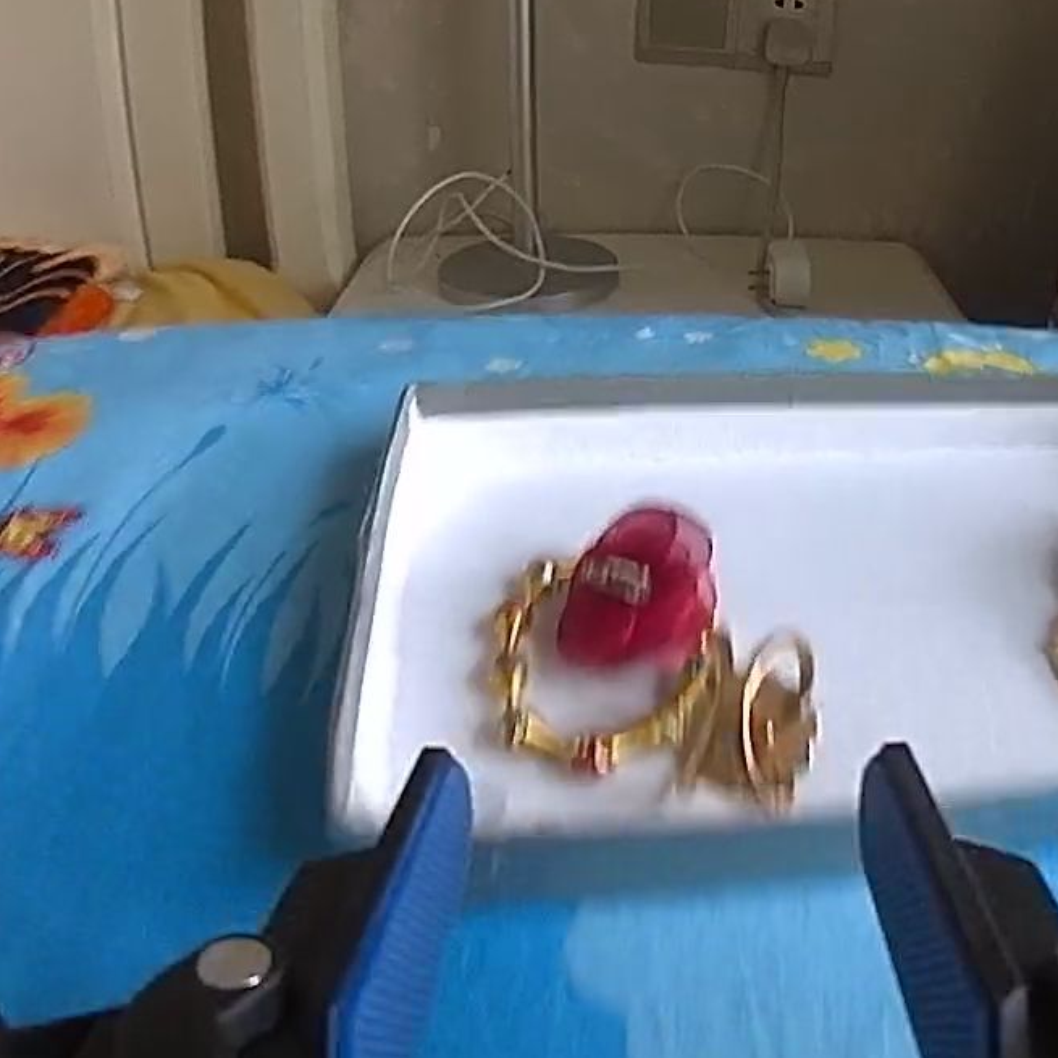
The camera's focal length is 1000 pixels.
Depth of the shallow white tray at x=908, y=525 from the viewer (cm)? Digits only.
30.3
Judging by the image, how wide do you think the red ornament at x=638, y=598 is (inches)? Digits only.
1.4
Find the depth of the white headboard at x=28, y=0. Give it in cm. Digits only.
66.7
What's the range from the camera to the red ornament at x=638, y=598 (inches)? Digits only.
9.4
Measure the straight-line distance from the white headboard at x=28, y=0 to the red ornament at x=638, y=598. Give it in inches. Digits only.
34.0
